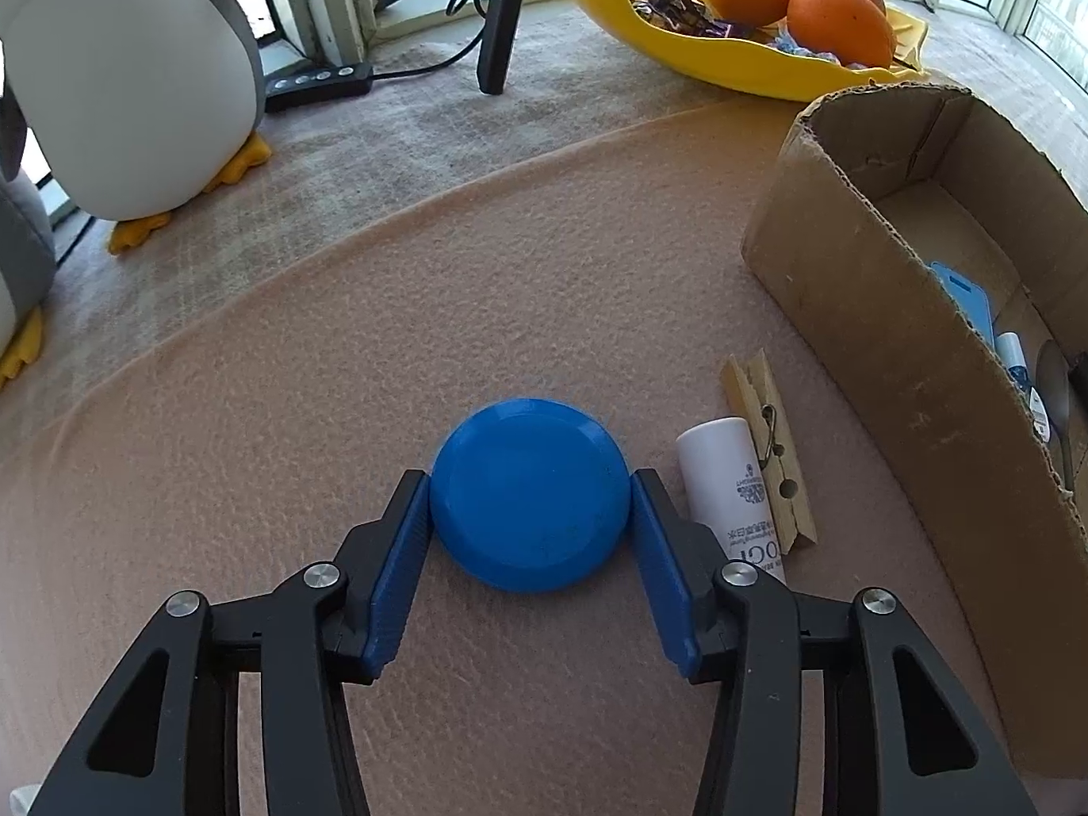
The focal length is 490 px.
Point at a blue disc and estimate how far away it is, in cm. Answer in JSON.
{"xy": [529, 484], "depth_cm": 10.7}
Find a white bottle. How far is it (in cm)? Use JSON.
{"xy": [722, 477], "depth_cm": 10.6}
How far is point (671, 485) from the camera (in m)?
0.124
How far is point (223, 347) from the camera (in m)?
0.151
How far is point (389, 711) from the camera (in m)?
0.096
